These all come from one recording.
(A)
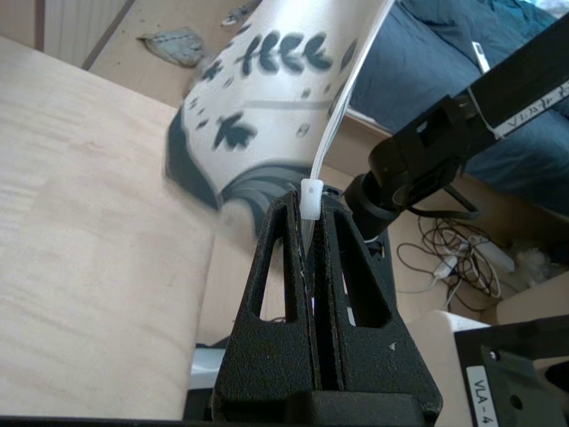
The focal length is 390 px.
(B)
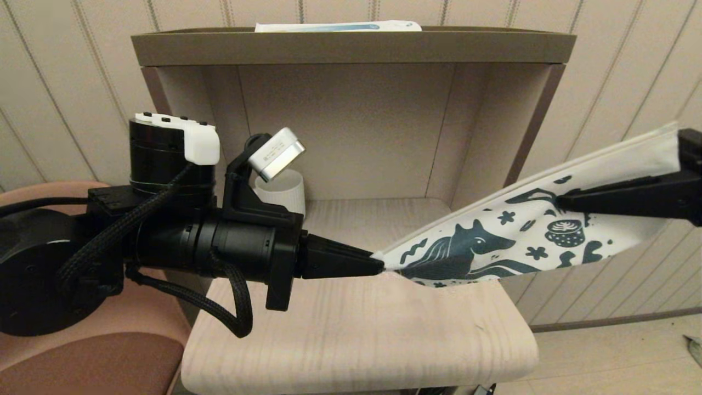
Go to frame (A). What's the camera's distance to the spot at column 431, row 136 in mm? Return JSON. {"estimate_mm": 460}
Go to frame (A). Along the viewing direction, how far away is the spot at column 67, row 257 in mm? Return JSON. {"estimate_mm": 241}
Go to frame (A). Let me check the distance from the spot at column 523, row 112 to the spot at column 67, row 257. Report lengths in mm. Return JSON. {"estimate_mm": 436}
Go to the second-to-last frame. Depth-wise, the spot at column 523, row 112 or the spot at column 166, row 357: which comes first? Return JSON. {"estimate": "spot at column 166, row 357"}
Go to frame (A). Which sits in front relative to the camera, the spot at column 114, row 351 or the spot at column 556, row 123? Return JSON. {"estimate": "spot at column 114, row 351"}
